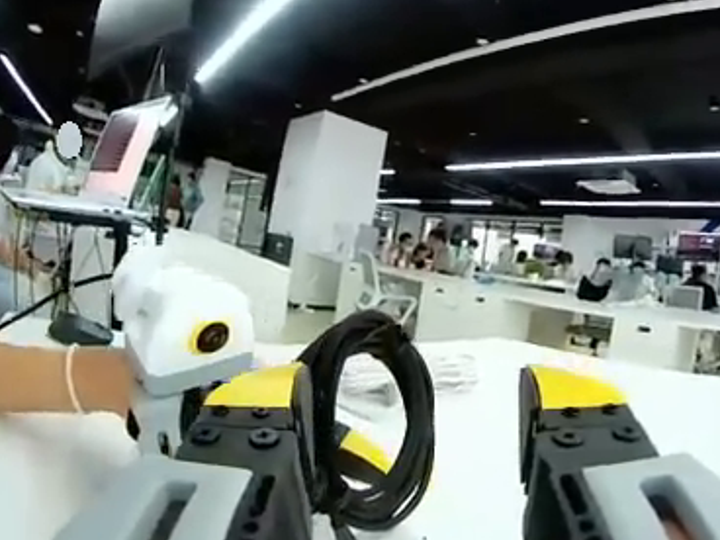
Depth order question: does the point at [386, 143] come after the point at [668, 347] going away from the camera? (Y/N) Y
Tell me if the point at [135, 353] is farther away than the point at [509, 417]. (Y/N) N
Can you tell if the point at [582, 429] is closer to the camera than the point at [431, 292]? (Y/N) Y
